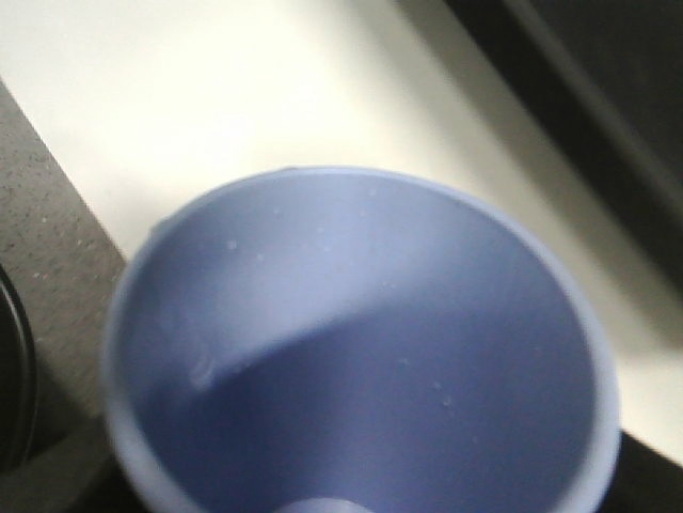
### The spot at pixel <81, 352> is less than 90 centimetres from camera, true?
Yes

### The spot at pixel <577, 60> is less than 10 centimetres from camera, true?
No

### The spot at pixel <130, 175> is less than 25 centimetres from camera, true?
No

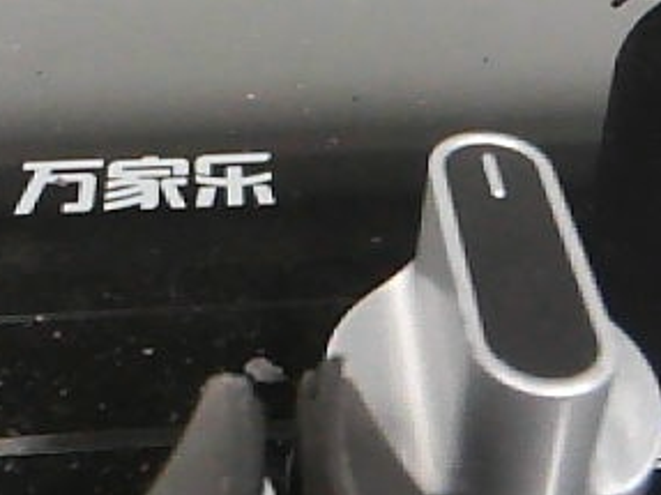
### The spot at pixel <510, 468> is less than 30 centimetres from camera, true?
Yes

### The spot at pixel <452, 173> is less than 29 centimetres from camera, true?
Yes

### The spot at pixel <150, 413> is less than 10 centimetres from camera, true?
No

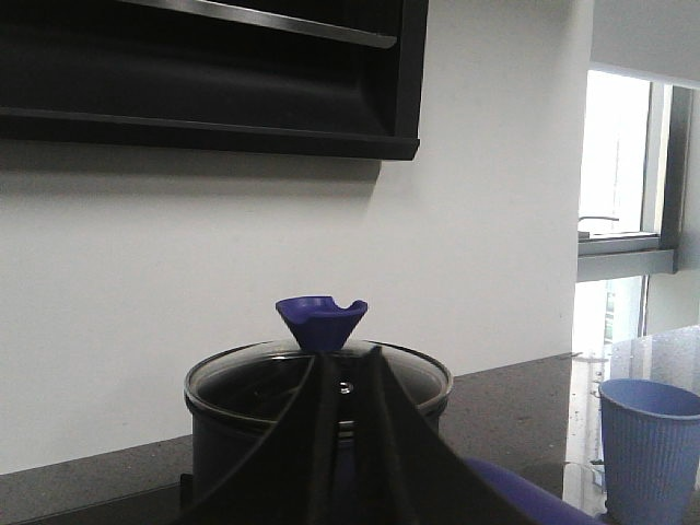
### The spot at pixel <494, 318> is less than 63 centimetres from camera, true?
No

### The spot at pixel <579, 36> is less than 130 centimetres from camera, true?
Yes

### The spot at pixel <143, 190> is less than 95 centimetres from camera, true?
Yes

